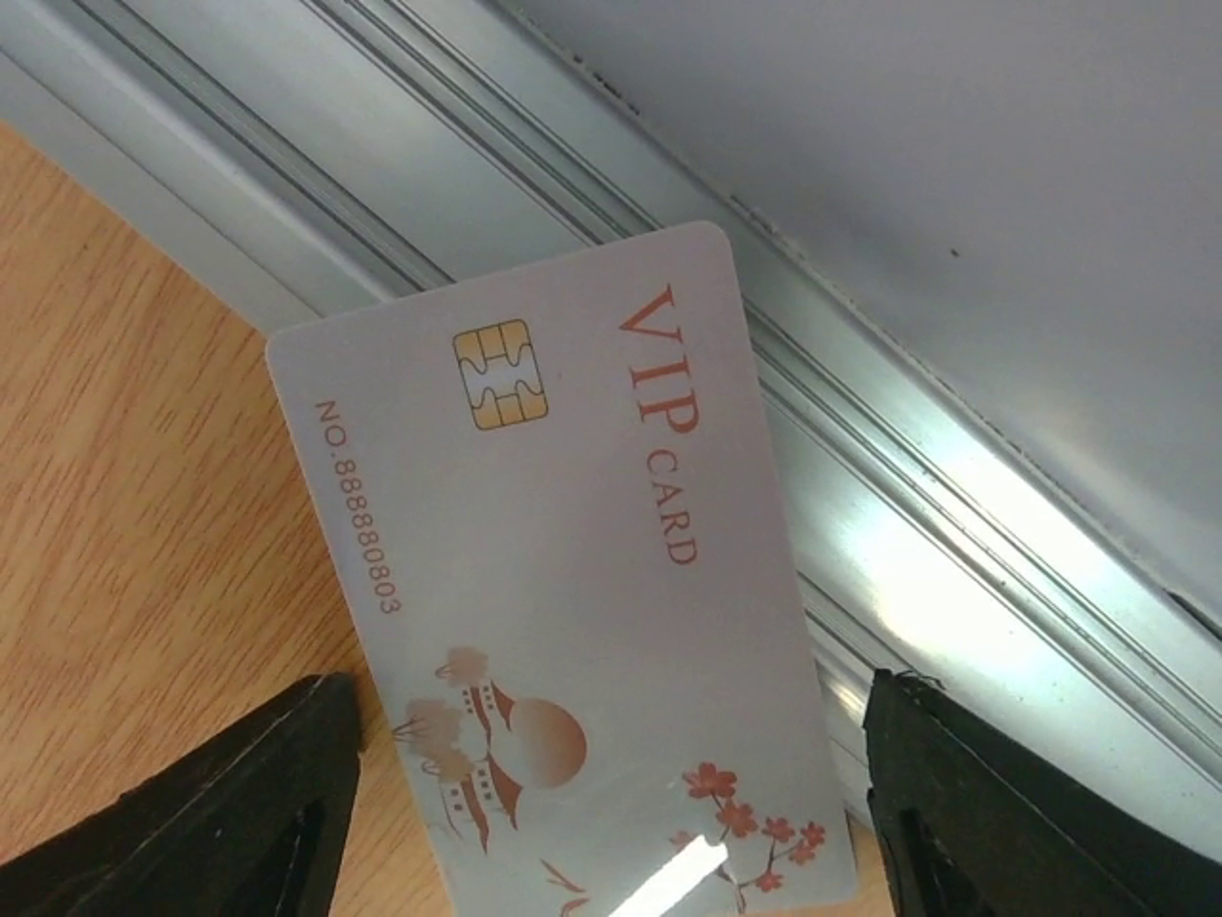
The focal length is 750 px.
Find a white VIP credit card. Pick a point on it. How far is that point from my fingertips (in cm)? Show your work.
Where the fingertips would meet: at (610, 719), depth ~ 9.5 cm
White VIP credit card: at (537, 449), depth ~ 8.6 cm
Forward = object depth - fingertip depth = 8.6 - 9.5 = -0.9 cm
Right of the fingertips ~ -0.8 cm
Down from the fingertips ~ -3.4 cm
Straight-line distance = sqrt(forward**2 + right**2 + down**2) = sqrt((-0.9)**2 + (-0.8)**2 + (-3.4)**2) = 3.6 cm
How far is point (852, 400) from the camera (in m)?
0.12
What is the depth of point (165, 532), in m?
0.09
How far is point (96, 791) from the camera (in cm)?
10.4
